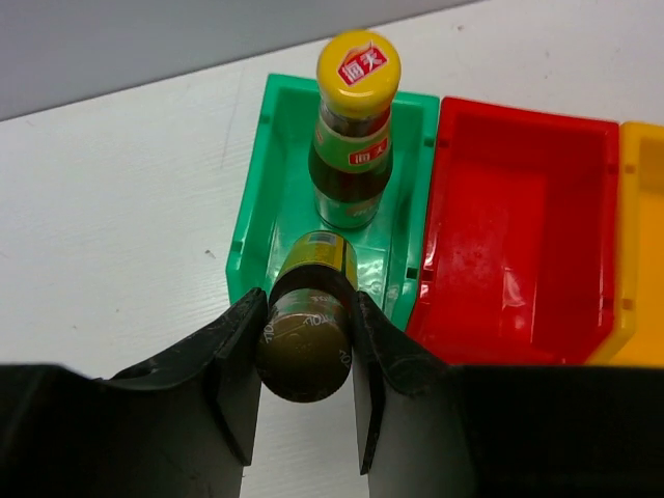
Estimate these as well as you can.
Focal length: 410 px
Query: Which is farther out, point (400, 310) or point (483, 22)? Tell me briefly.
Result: Point (483, 22), by depth.
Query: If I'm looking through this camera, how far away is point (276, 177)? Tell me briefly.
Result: It's about 31.5 cm away.
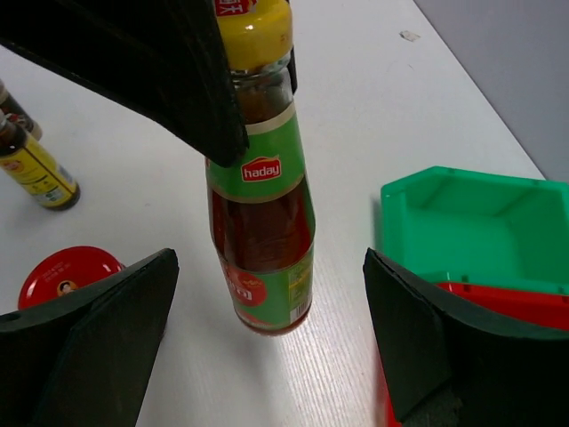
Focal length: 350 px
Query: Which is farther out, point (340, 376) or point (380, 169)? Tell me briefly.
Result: Point (380, 169), by depth.
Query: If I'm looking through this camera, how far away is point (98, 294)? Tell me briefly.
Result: It's about 9.2 cm away.
